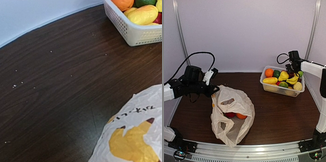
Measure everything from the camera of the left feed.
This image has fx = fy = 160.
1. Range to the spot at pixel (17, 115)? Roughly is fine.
~33 centimeters
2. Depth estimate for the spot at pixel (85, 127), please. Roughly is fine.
~31 centimeters
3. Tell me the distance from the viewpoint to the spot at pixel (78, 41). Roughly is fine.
~46 centimeters
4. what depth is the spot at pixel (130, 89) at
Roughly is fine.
~36 centimeters
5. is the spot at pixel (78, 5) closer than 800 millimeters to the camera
Yep
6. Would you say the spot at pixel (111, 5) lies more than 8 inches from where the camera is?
Yep
